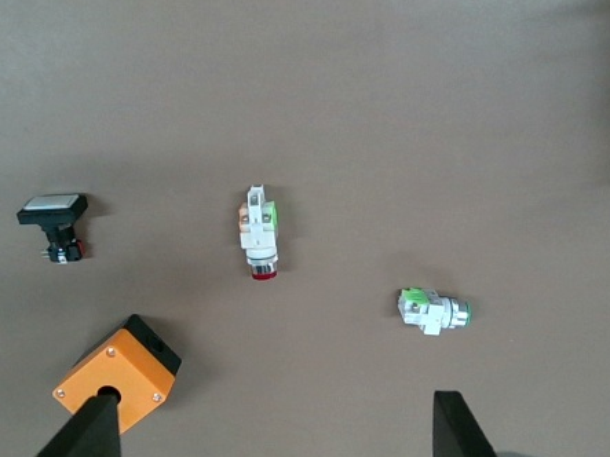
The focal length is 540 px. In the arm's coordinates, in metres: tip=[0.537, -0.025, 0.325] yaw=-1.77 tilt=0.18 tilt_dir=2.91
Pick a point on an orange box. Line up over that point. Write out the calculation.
Orange box: pixel (132, 366)
Going straight down, the gripper lands at: (303, 173)
Offset right in the image ≈ -0.152 m
Offset up in the image ≈ -0.155 m
Image right, in the arm's axes = (cos(yaw), sin(yaw)) = (cos(-1.77), sin(-1.77)) = (-0.198, -0.980)
Image up, in the arm's axes = (-sin(yaw), cos(yaw)) = (0.980, -0.198)
Move = offset right × image right + offset up × image up = -0.152 × (-0.198, -0.980) + (-0.155) × (0.980, -0.198) = (-0.122, 0.180) m
Target = tip + move = (0.537, -0.025) + (-0.122, 0.180) = (0.415, 0.155) m
Distance to move = √((-0.122)² + 0.180²) = 0.217 m
Already lined up (within 0.02 m)? 0.217 ≥ 0.02, so no
